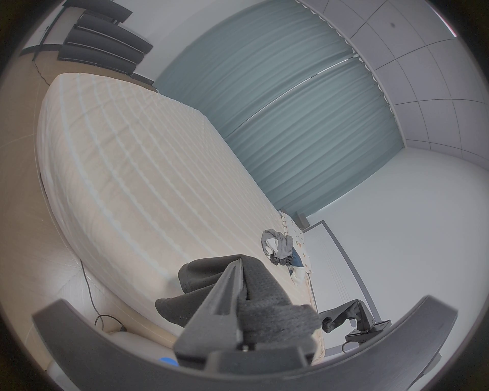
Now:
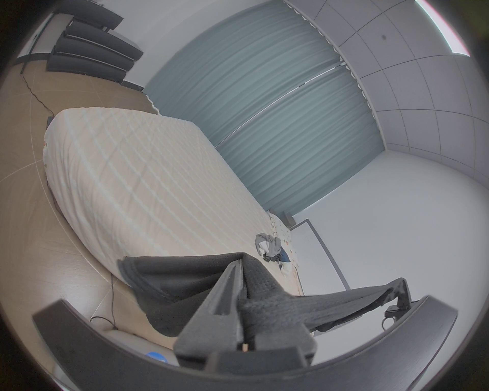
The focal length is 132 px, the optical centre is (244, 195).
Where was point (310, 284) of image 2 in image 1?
[324, 294]
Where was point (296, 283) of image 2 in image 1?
[308, 292]
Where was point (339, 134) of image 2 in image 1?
[356, 128]
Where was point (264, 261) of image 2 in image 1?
[271, 263]
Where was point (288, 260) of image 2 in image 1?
[301, 265]
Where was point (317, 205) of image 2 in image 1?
[333, 205]
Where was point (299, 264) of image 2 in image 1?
[312, 271]
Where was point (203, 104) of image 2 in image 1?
[212, 96]
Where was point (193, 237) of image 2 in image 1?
[168, 214]
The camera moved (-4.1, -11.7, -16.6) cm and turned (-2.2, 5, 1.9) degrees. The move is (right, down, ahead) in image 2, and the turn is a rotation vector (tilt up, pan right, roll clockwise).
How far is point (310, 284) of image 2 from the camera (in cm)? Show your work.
In image 1: (324, 294)
Lens distortion: too large to triangulate
Estimated depth ≈ 110.0 cm
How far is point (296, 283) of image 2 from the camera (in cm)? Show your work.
In image 1: (308, 292)
Lens distortion: too large to triangulate
Estimated depth ≈ 115.9 cm
